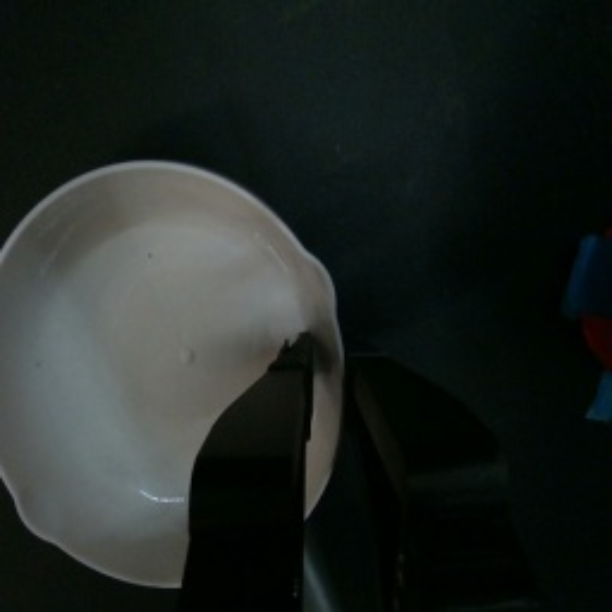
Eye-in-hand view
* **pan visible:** True.
